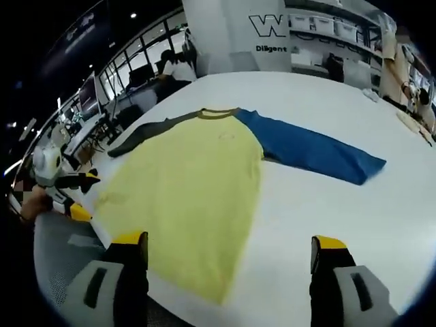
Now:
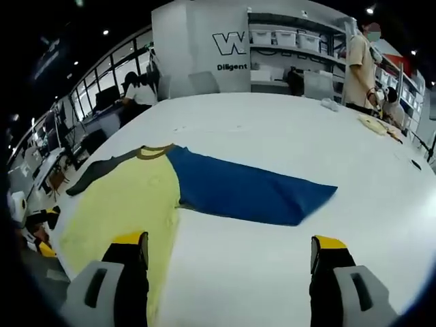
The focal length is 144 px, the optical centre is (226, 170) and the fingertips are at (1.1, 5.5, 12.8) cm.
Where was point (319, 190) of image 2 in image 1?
[373, 160]
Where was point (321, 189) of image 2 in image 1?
[374, 160]
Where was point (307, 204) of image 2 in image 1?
[366, 169]
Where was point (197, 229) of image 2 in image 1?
[284, 179]
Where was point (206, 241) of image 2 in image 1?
[293, 190]
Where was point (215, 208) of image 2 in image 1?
[298, 162]
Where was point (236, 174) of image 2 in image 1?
[307, 137]
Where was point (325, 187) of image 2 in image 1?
[377, 159]
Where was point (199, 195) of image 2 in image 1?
[281, 150]
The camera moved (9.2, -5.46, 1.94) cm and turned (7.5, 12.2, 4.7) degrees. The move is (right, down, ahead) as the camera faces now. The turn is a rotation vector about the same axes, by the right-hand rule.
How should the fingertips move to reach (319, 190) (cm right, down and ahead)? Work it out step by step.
In image 1: (373, 160)
Lens distortion: too large to triangulate
Depth by eye ≈ 23.1 cm
Right of the camera ≈ 17.9 cm
Down from the camera ≈ 3.8 cm
Offset = (right, down, depth) - fingertips = (17.9, 3.8, 23.1) - (1.1, 5.5, 12.8) = (16.8, -1.7, 10.3) cm
Is that point where the fingertips would close? no
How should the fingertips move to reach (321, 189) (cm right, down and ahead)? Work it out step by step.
In image 1: (374, 160)
Lens distortion: too large to triangulate
Depth by eye ≈ 23.1 cm
Right of the camera ≈ 18.4 cm
Down from the camera ≈ 3.6 cm
Offset = (right, down, depth) - fingertips = (18.4, 3.6, 23.1) - (1.1, 5.5, 12.8) = (17.3, -1.9, 10.3) cm
Is that point where the fingertips would close? no
